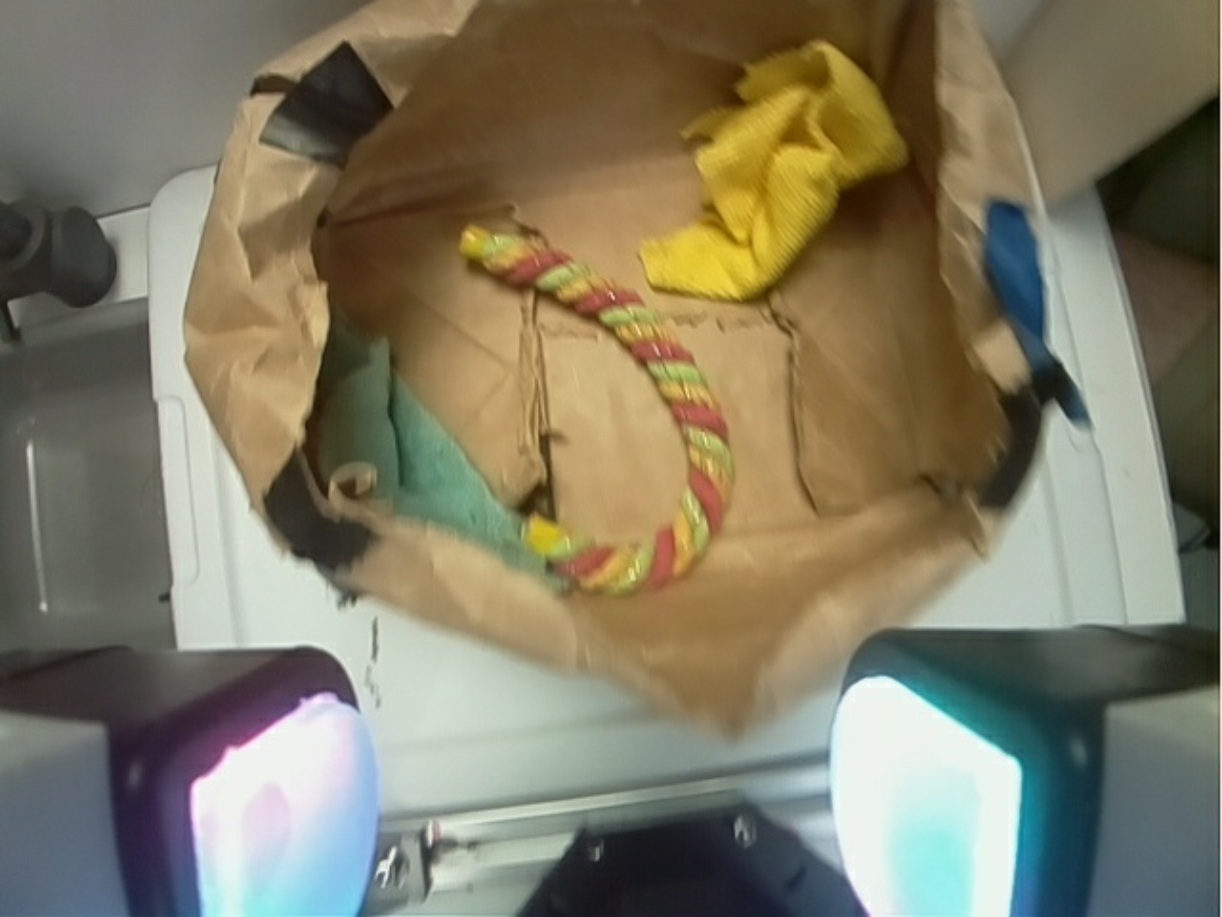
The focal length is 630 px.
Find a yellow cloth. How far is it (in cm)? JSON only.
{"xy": [812, 132], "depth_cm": 21.7}
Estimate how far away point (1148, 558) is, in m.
0.27
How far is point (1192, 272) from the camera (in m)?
0.40
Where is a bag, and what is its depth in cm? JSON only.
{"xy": [417, 119], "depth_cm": 24.7}
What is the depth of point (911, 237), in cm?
26.2
